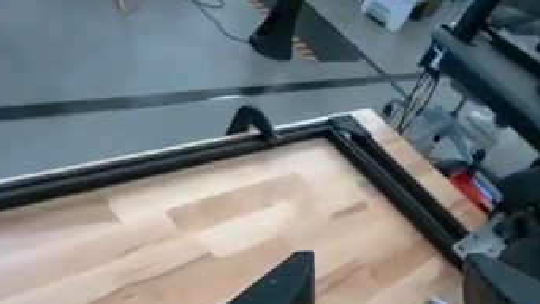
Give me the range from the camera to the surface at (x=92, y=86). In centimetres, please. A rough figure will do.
218 centimetres
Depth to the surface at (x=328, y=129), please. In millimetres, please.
860 millimetres
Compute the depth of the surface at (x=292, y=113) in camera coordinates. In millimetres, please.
2588 millimetres
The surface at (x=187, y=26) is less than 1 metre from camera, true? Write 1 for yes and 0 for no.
0
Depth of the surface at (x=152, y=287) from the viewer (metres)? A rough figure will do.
0.53 metres
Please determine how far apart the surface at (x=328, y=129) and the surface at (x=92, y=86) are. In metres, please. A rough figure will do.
1.55 metres
